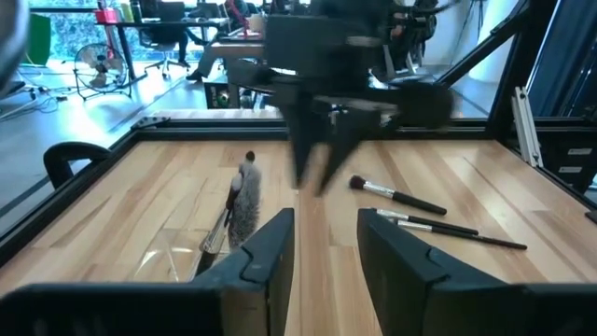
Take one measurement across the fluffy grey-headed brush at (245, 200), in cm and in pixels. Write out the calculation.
Physical span ≈ 1.7 cm
Opposite edges: (236, 198), (259, 203)
Span in the image = √((259 − 236)² + (203 − 198)²) = 24 px
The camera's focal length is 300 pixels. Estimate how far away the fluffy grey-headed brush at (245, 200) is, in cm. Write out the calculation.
Distance = focal length × physical span / span in the image = 300 × 1.7 / 24 = 21.2 cm
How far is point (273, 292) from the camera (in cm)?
6.5
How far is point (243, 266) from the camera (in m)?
0.06
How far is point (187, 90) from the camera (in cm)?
366.2
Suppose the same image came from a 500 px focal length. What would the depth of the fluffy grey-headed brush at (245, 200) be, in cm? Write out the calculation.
Distance = focal length × physical span / span in the image = 500 × 1.7 / 24 = 35.4 cm
